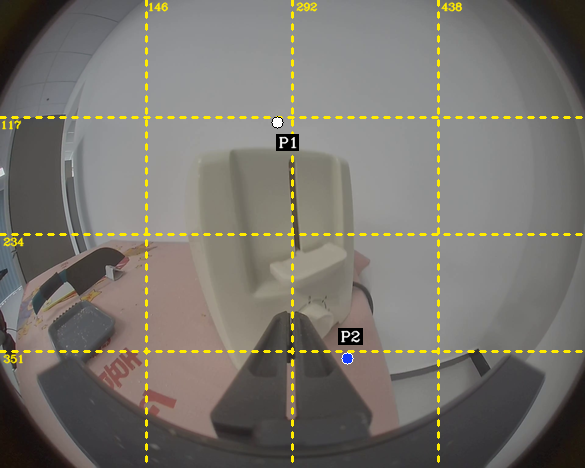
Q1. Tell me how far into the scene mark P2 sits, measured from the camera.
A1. 112mm

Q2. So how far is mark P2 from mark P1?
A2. 430mm

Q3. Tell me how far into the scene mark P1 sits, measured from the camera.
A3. 319mm

